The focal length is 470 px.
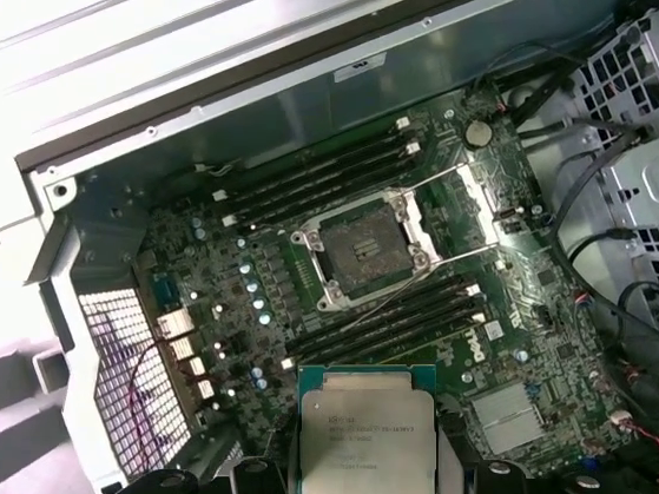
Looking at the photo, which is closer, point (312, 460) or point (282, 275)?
point (312, 460)

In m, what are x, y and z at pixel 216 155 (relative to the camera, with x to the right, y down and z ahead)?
(-0.074, -0.060, 0.307)

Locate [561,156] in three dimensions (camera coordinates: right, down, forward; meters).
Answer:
(0.188, -0.074, 0.374)

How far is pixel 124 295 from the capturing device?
313 mm

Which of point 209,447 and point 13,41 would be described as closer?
point 209,447

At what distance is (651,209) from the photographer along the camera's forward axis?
0.276 meters

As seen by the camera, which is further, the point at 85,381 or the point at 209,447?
the point at 209,447

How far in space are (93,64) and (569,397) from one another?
471 mm

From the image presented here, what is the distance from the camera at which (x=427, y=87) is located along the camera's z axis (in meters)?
0.340

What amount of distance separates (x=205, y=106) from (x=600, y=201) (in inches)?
12.58

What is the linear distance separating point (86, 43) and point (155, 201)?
168mm

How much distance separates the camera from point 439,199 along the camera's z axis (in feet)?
1.186

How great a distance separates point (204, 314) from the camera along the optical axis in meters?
0.363

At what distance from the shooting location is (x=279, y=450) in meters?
0.131

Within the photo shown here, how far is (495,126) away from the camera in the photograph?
36.2cm

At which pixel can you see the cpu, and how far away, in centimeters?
(366, 436), 14.8 centimeters

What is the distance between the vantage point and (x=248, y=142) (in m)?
0.303

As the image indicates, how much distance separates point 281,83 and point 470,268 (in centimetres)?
21.5
